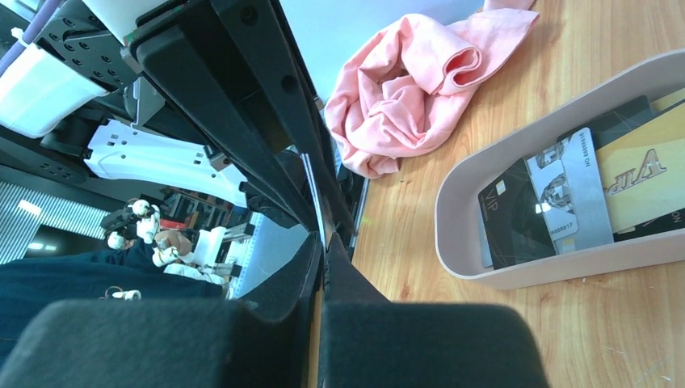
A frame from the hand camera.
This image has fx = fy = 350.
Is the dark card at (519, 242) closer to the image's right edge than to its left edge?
yes
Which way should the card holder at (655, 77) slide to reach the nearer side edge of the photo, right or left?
right
